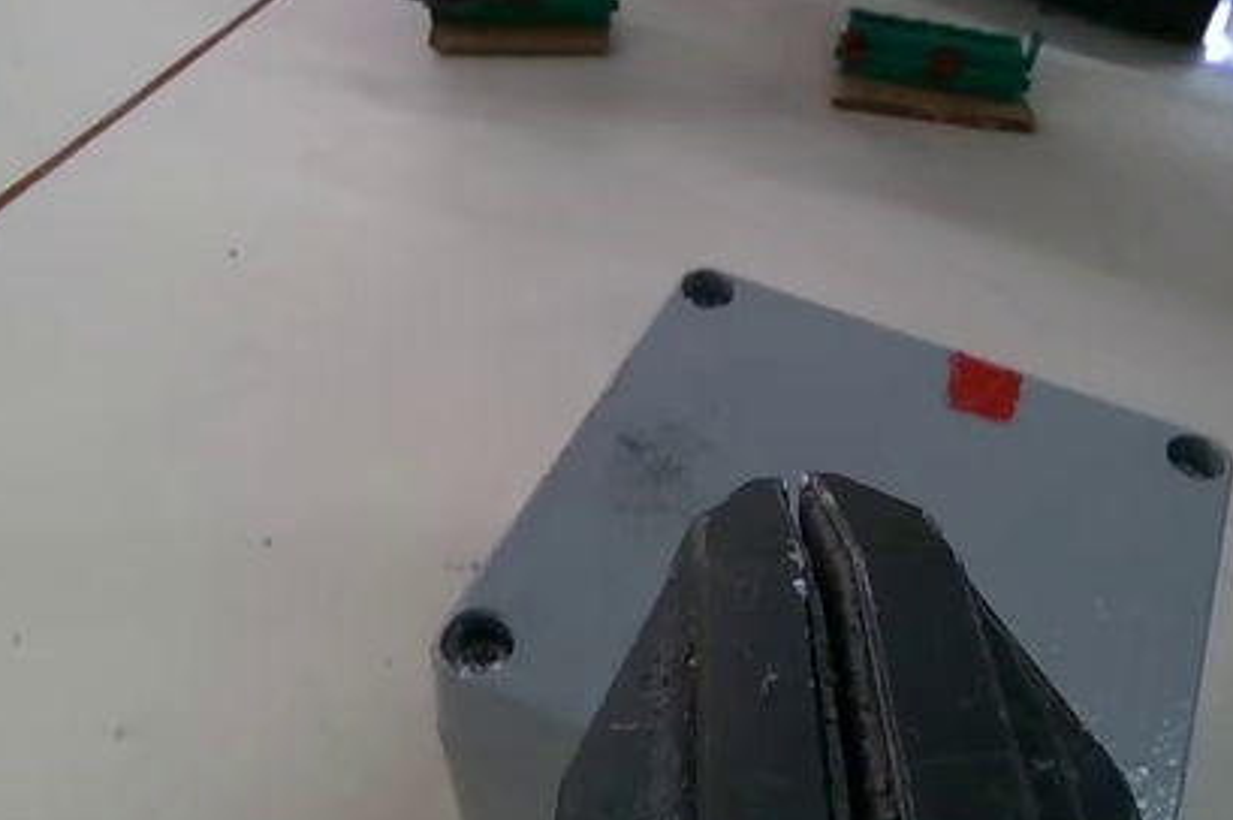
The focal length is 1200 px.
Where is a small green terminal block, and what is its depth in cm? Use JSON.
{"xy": [899, 67], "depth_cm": 29.3}
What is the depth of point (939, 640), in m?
0.070
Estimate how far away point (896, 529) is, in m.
0.080
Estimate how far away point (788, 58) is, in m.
0.306
